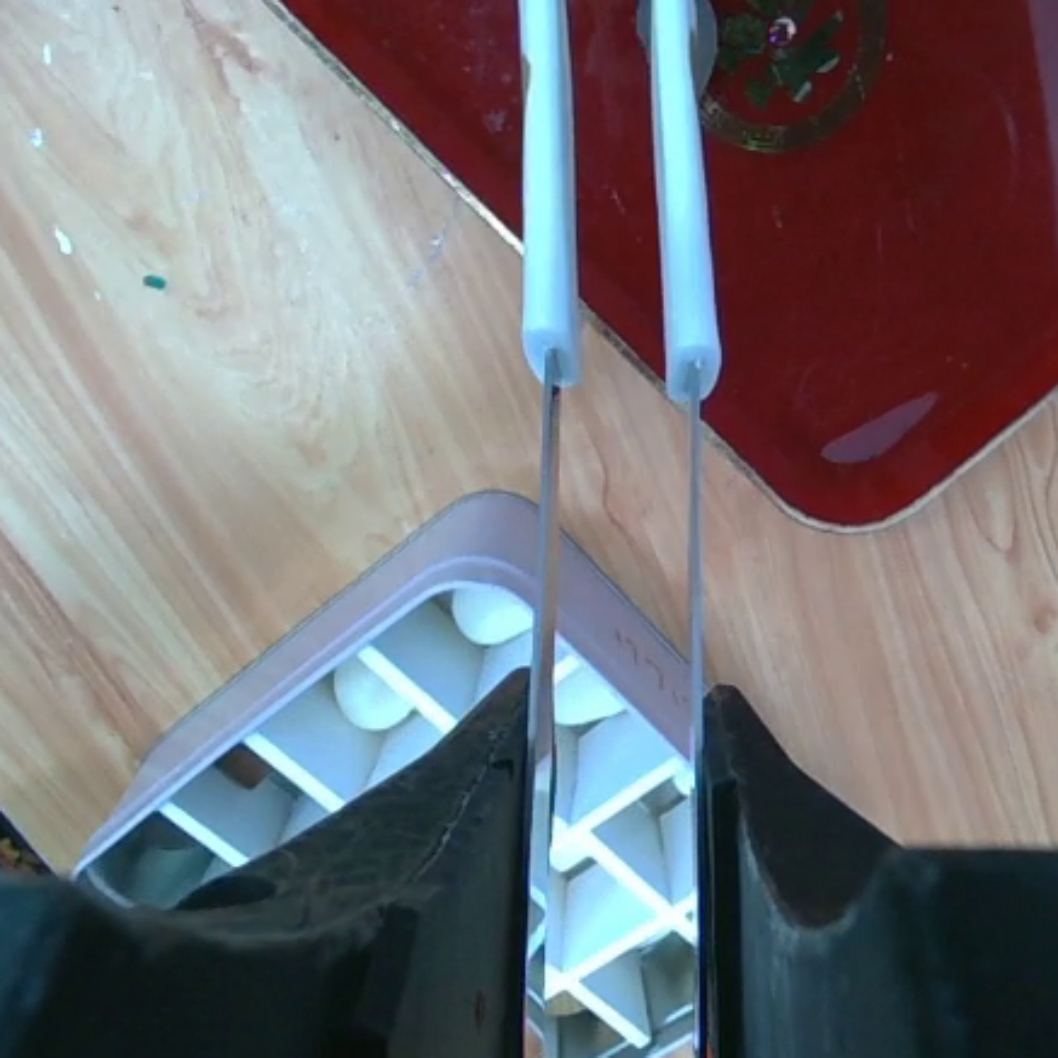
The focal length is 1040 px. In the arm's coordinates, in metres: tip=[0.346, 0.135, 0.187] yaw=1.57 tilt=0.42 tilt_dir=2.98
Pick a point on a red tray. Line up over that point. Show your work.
Red tray: at (1027, 153)
Spot straight below the gripper: (608, 370)
Gap right in the picture ≈ 0.114 m
Gap up in the picture ≈ 0.059 m
Picture right, in the arm's axes = (cos(yaw), sin(yaw)) = (cos(1.57), sin(1.57)) = (0.001, 1.000)
Picture up, in the arm's axes = (-sin(yaw), cos(yaw)) = (-1.000, 0.001)
Move = gap right × picture right + gap up × picture up = 0.114 × (0.001, 1.000) + 0.059 × (-1.000, 0.001) = (-0.059, 0.114) m
Goal = tip + move = (0.346, 0.135) + (-0.059, 0.114) = (0.287, 0.249) m
Length of the move = √((-0.059)² + 0.114²) = 0.128 m
Lined up before moving (within 0.02 m)? 0.128 ≥ 0.02, so no
